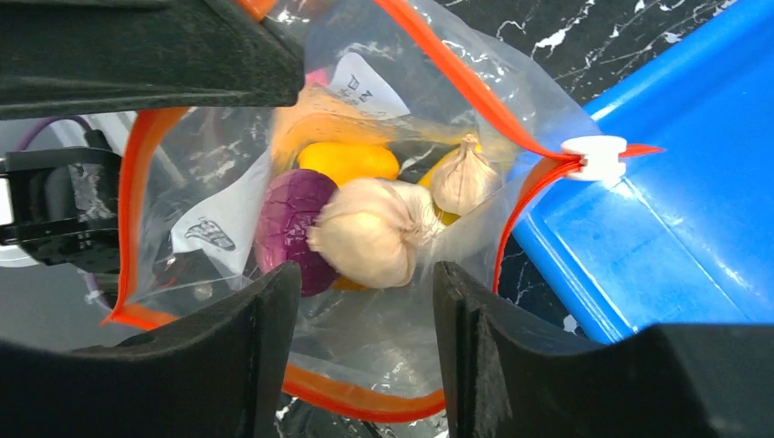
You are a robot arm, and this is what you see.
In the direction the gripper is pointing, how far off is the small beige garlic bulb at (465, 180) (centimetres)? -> 9.8 cm
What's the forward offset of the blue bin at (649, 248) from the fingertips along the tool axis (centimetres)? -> 10.1 cm
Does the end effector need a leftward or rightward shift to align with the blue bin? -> right
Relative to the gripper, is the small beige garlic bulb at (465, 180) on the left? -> no
